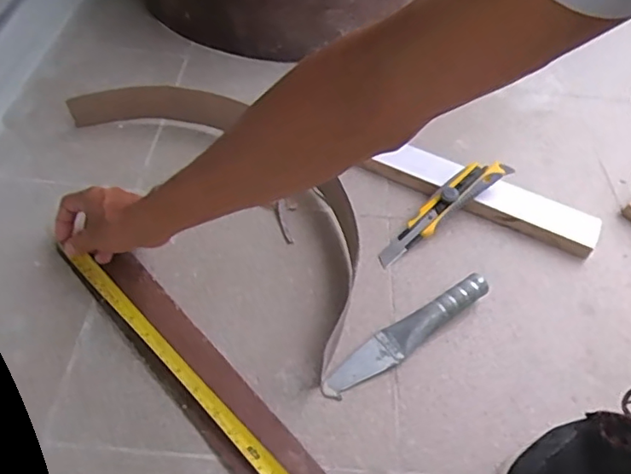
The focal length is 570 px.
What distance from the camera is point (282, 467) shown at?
0.469m

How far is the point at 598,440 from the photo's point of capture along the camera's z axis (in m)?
0.469

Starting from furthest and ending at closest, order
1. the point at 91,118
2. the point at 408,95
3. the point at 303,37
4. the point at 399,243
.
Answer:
the point at 303,37
the point at 91,118
the point at 399,243
the point at 408,95

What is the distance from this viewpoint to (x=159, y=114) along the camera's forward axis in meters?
0.743

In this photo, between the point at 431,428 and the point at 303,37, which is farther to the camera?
the point at 303,37

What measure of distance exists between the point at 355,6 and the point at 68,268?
55.4cm

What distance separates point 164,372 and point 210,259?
141 millimetres

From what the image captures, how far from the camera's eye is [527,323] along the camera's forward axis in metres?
0.590

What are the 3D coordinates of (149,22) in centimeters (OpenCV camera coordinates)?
(-26.1, -33.8, 89.2)

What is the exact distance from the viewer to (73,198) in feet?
1.909

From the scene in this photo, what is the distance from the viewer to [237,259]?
0.623 meters

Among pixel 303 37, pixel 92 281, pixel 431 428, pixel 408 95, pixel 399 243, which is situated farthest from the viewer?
pixel 303 37

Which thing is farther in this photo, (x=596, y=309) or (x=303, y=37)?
(x=303, y=37)

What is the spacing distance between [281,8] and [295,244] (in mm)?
373

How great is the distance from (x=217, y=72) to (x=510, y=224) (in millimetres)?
481

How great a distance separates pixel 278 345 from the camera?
0.553 metres

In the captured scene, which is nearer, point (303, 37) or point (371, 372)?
point (371, 372)

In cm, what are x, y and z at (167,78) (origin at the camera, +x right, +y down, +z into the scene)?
(-21.7, -23.2, 83.0)

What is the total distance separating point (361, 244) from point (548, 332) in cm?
21.7

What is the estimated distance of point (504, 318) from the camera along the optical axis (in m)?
0.591

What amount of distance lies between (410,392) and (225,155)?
0.279 metres

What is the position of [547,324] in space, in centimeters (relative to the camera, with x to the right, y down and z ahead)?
(24.3, 9.1, 59.2)

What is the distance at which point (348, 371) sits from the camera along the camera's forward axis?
0.535 meters
